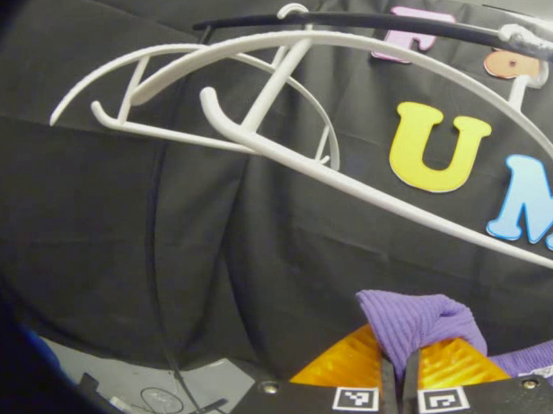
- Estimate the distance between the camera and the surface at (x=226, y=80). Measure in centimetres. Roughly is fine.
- 96 cm
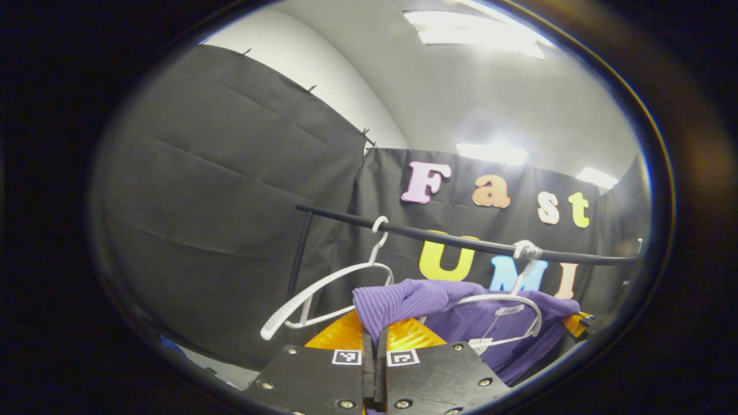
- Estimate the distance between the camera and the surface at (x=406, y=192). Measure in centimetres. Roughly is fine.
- 118 cm
